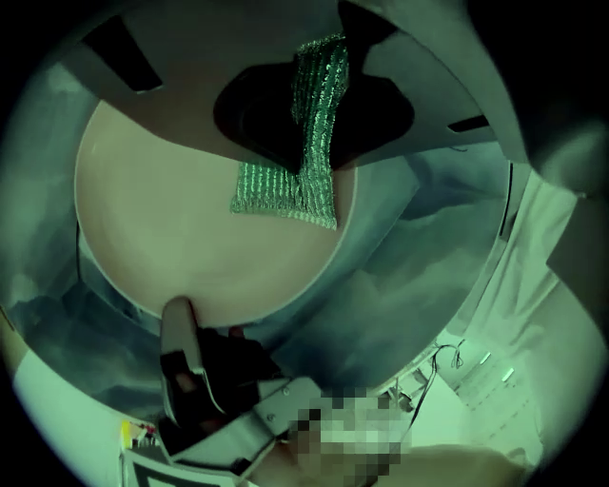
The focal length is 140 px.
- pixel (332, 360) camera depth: 0.13m
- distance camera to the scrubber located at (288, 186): 0.11m
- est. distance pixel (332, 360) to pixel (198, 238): 0.18m
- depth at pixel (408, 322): 0.10m
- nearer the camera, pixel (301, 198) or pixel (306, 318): pixel (301, 198)
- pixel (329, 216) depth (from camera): 0.11m
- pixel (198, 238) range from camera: 0.11m
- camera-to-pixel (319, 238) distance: 0.12m
